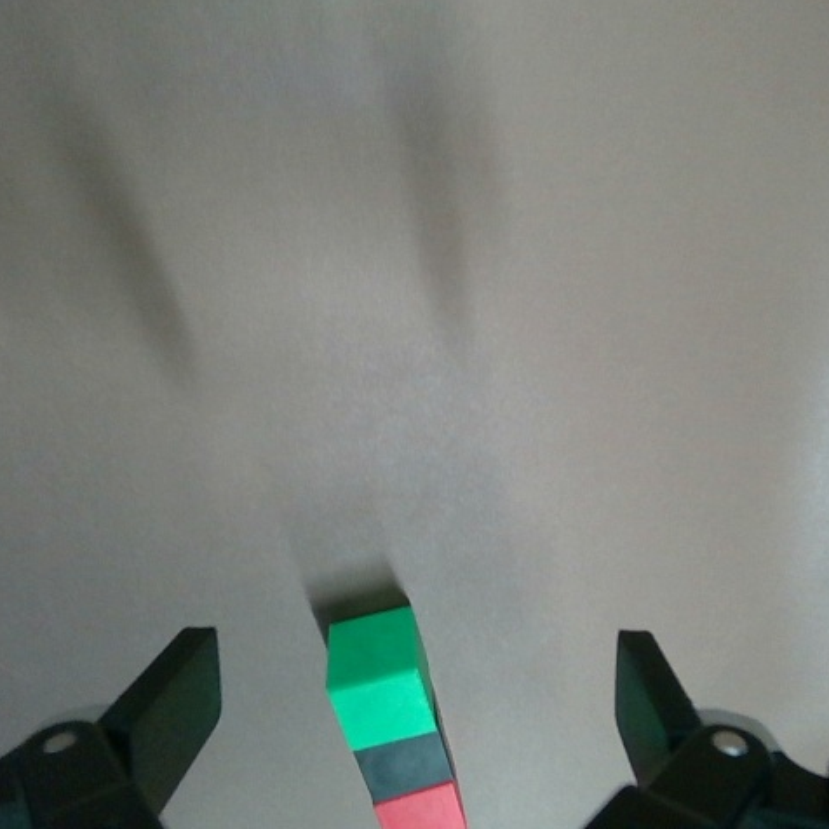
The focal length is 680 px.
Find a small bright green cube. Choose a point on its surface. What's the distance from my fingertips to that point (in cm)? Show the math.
Where the fingertips would meet: at (418, 673), depth ≈ 16.4 cm
Small bright green cube: at (380, 694), depth ≈ 24.1 cm
Forward = object depth - fingertip depth = 24.1 - 16.4 = 7.7 cm
Right of the fingertips ≈ -1.8 cm
Down from the fingertips ≈ 3.7 cm
Straight-line distance = √(forward² + right² + down²) = √(7.7² + (-1.8)² + 3.7²) = 8.7 cm
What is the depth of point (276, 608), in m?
0.264
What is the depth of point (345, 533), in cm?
25.6
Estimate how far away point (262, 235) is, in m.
0.204
